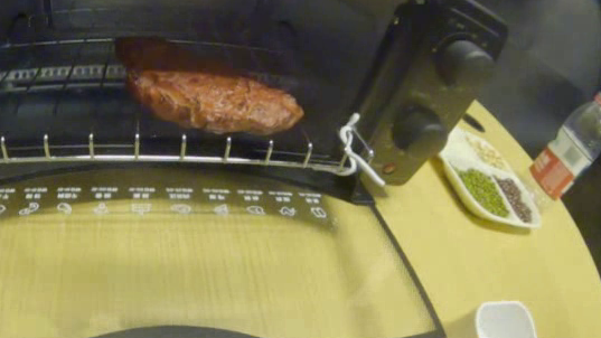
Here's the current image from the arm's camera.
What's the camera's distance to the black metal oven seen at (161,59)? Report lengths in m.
0.183
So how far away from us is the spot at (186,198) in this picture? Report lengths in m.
0.221
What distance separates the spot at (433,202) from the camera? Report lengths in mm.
321
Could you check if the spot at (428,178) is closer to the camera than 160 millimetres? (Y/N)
N.
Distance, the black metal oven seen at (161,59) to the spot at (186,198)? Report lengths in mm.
101
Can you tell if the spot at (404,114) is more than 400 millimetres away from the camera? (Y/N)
N.
